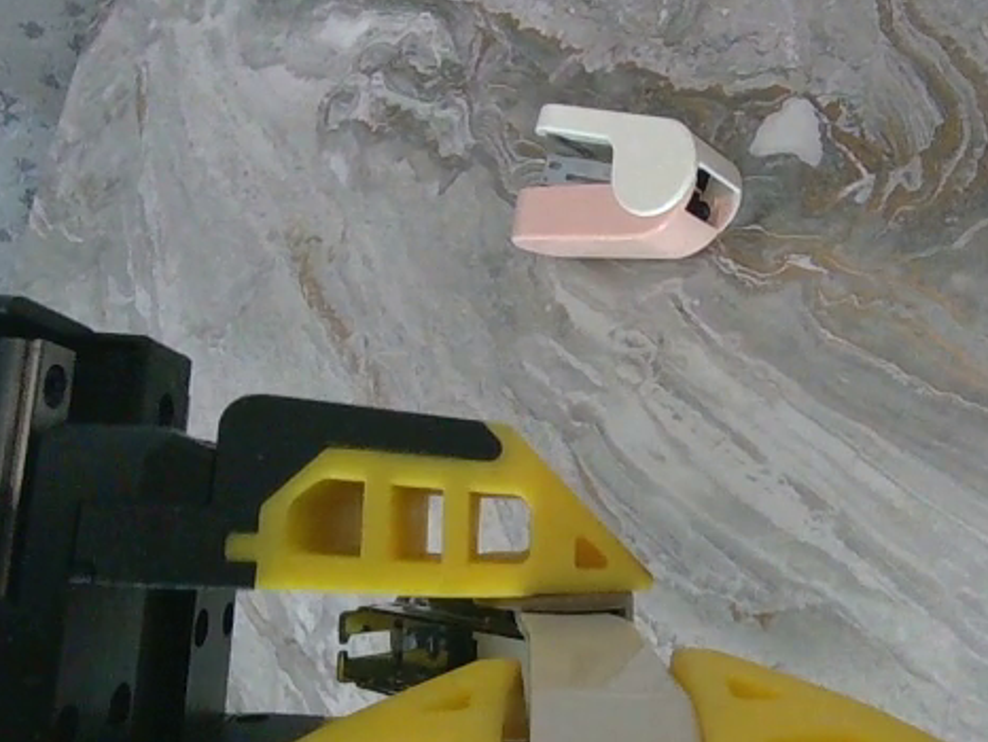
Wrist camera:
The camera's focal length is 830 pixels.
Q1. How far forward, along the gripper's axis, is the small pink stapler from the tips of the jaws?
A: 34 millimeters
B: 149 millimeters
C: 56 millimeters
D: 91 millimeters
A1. B

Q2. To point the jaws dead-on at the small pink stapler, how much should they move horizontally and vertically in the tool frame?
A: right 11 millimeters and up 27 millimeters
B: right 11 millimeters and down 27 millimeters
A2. A

